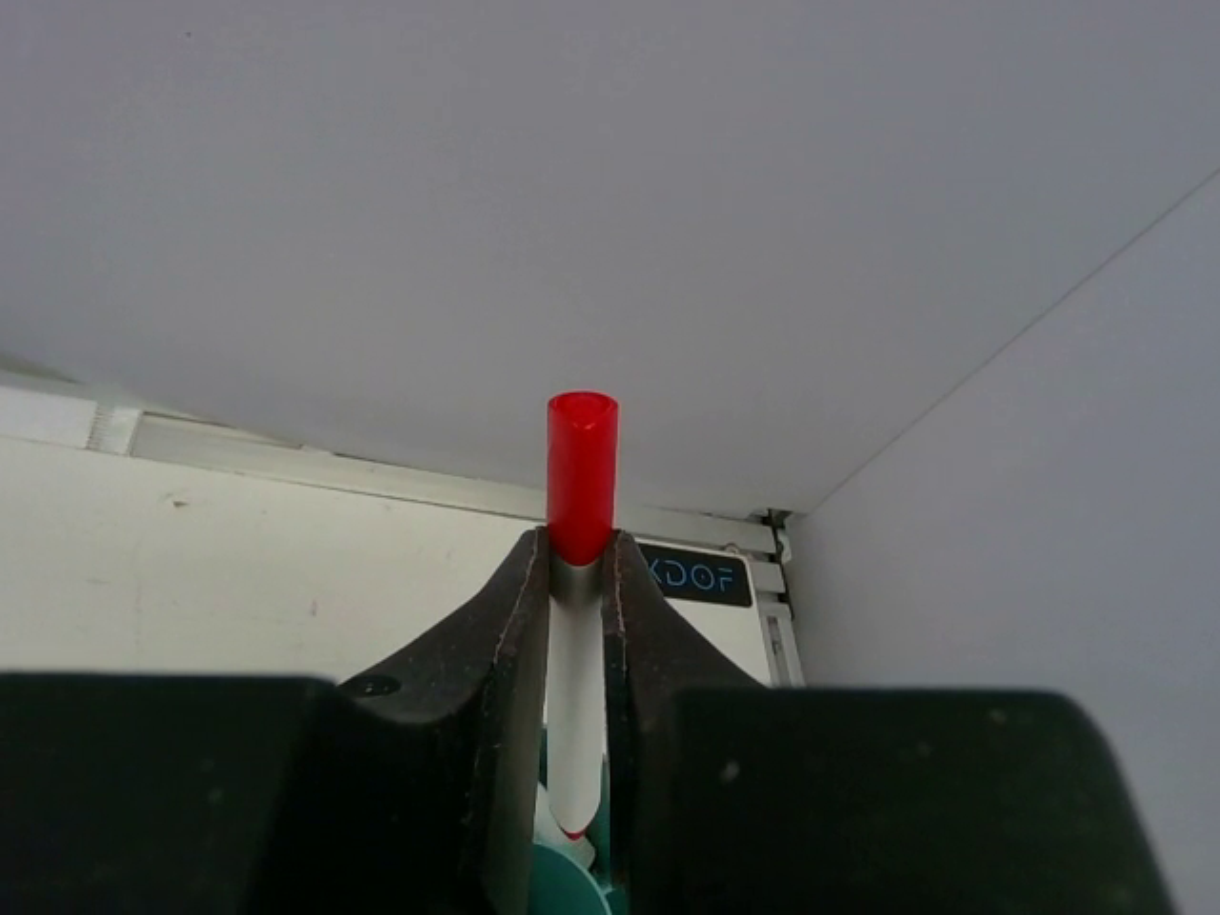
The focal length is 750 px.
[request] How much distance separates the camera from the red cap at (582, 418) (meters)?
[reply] 0.128
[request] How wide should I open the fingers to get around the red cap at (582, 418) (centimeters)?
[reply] 1.2
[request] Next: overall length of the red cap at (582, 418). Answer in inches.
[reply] 1.3
